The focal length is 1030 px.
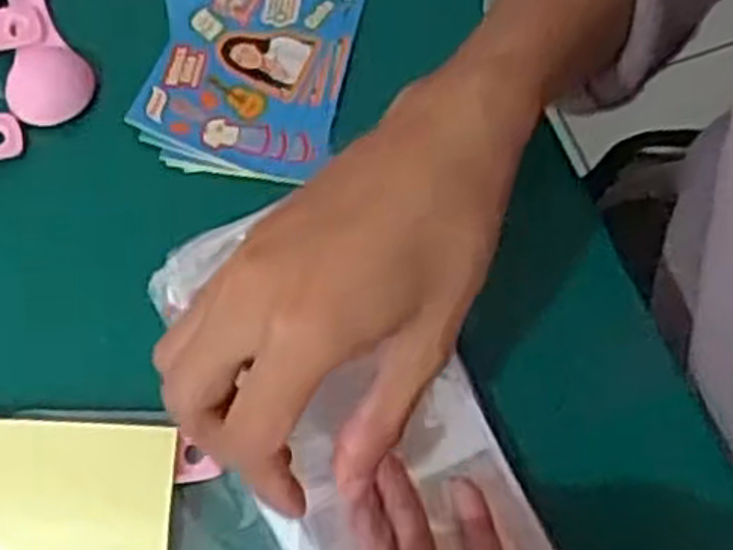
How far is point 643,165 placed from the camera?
20.68 inches

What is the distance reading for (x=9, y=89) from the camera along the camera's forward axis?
41.4 cm

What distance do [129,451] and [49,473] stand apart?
0.030 metres

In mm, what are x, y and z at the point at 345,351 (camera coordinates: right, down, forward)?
(-6, 20, 276)

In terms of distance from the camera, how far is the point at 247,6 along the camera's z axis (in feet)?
1.417

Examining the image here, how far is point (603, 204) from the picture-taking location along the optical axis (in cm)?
51.5

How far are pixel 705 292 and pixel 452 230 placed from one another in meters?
0.132

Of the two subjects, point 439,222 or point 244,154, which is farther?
point 244,154

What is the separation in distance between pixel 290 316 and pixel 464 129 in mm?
73

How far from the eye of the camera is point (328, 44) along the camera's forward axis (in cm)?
42.7

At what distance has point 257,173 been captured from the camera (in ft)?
1.338

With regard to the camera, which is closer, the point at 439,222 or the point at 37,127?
the point at 439,222

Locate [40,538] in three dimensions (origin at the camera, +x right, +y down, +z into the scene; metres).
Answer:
(-0.113, 0.092, 0.347)

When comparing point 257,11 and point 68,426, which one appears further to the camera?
point 257,11

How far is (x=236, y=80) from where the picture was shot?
420 millimetres

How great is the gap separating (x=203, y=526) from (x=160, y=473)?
0.023m

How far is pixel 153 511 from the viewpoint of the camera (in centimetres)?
34.9

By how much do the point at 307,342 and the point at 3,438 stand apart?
0.145 meters

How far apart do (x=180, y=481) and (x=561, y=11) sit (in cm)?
19.9

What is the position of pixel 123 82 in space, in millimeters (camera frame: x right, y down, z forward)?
(-100, -79, 419)

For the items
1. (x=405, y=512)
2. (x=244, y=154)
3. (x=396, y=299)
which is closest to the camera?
(x=396, y=299)

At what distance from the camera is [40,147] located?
411 mm

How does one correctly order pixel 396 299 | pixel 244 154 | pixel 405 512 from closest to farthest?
pixel 396 299, pixel 405 512, pixel 244 154
